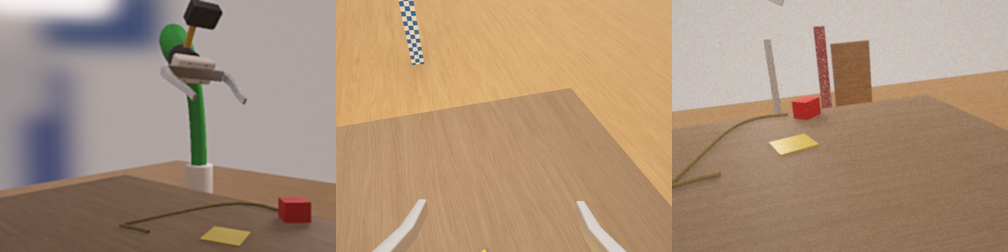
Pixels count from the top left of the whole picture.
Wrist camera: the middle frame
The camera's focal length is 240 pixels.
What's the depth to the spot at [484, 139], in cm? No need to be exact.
Approximately 48cm.

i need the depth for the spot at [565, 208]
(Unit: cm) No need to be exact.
Approximately 40cm.

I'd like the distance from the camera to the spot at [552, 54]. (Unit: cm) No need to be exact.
Close to 250cm.

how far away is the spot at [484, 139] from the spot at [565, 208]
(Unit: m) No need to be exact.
I get 0.20m.

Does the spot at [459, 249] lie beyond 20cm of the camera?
Yes

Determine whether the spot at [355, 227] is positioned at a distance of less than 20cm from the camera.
No

